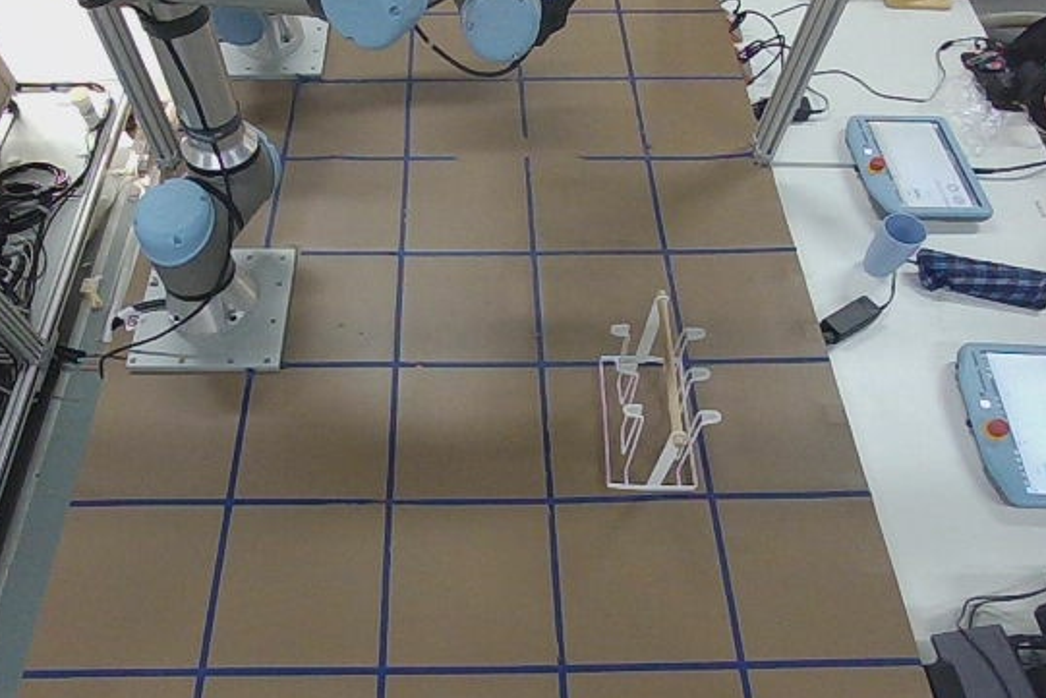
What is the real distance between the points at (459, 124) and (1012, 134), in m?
1.212
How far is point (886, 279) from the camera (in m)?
1.353
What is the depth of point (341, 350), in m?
1.193
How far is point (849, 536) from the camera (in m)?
1.029
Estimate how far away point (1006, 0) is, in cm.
231.7
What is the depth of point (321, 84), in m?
1.526
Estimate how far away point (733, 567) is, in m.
1.008
